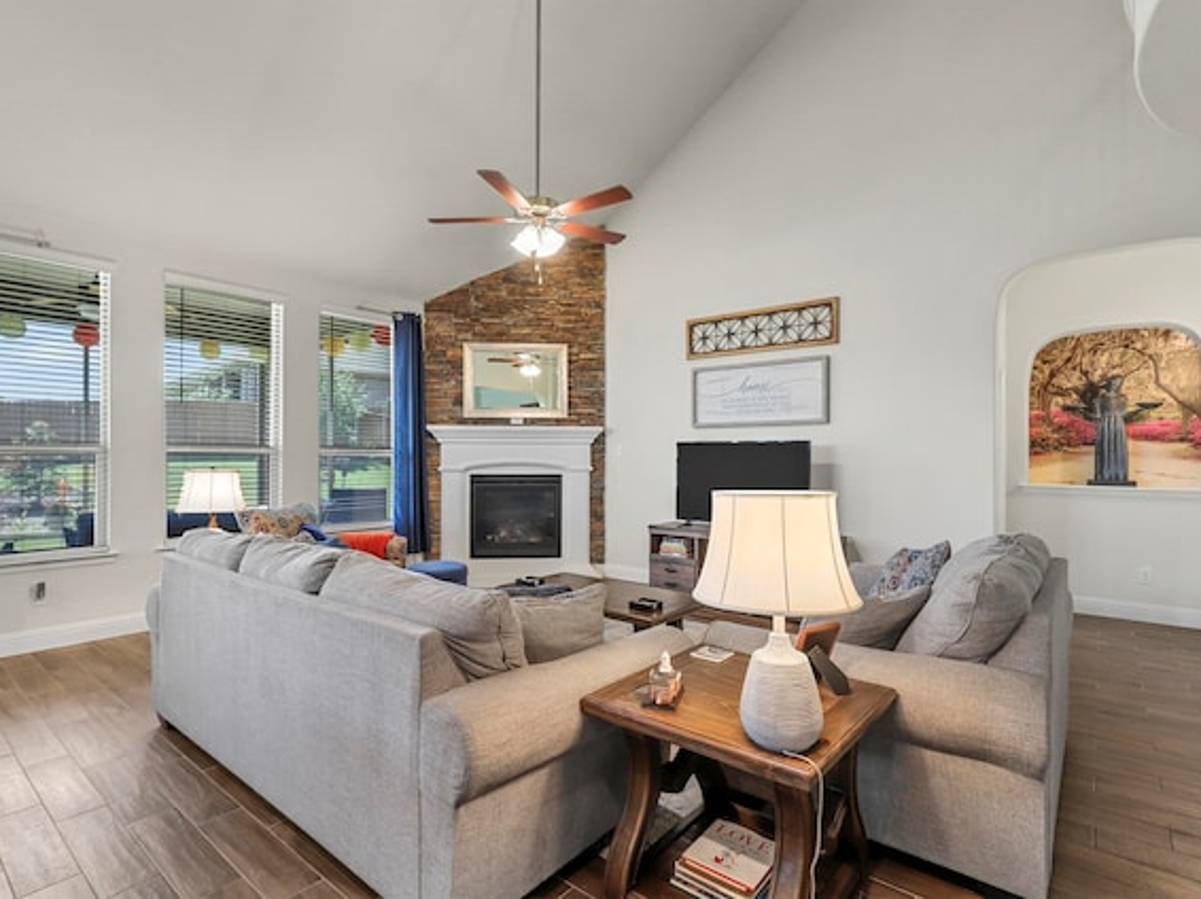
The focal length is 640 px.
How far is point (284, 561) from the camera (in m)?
2.271
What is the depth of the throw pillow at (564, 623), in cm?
195.9
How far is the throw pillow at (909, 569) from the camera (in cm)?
270.7
